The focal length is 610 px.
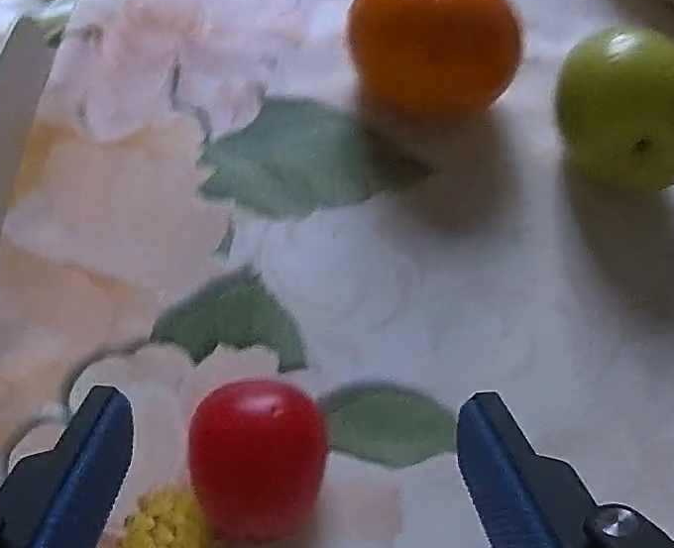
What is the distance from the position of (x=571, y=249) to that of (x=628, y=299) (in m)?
0.024

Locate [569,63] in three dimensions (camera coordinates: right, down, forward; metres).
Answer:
(0.072, -0.064, 0.171)

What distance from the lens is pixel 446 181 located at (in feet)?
0.604

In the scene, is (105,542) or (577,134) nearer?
(105,542)

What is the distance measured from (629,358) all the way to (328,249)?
92 millimetres

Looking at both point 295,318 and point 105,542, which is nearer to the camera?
point 105,542

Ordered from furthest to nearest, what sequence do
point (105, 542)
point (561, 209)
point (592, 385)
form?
point (561, 209) → point (592, 385) → point (105, 542)

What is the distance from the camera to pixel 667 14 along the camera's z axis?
0.257 meters

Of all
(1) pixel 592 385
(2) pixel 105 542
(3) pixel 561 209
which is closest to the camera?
(2) pixel 105 542

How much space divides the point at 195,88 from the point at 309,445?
127 millimetres

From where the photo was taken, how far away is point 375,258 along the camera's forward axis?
16.8 cm

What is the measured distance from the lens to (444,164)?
0.615 ft

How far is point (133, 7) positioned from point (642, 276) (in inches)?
8.13

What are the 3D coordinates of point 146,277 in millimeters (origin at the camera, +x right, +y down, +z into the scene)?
(-51, 1, 158)

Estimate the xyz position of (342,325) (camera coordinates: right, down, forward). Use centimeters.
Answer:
(0.1, 1.3, 15.7)

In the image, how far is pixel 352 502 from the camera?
0.441ft

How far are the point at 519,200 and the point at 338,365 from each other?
7.9 centimetres

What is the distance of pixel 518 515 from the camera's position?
8.4 centimetres

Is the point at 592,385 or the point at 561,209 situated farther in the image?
the point at 561,209

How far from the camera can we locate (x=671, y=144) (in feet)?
0.525

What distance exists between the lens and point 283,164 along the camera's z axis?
0.593ft

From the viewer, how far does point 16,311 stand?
5.73 inches

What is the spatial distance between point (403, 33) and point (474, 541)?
0.448 ft
